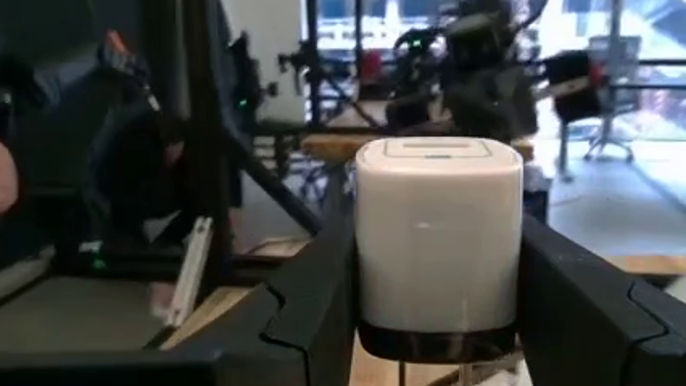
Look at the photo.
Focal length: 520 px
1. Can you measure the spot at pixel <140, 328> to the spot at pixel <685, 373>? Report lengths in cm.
The distance from the spot at pixel <140, 328> to the spot at pixel <685, 373> is 76.4 centimeters.
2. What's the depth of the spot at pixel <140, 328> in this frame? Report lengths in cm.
The spot at pixel <140, 328> appears at a camera distance of 73.3 centimeters.
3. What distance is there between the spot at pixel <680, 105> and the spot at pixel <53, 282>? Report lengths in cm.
As the crow flies, the spot at pixel <680, 105> to the spot at pixel <53, 282> is 432.7 centimeters.
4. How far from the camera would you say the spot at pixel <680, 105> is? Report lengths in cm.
The spot at pixel <680, 105> has a depth from the camera of 380.9 centimeters.
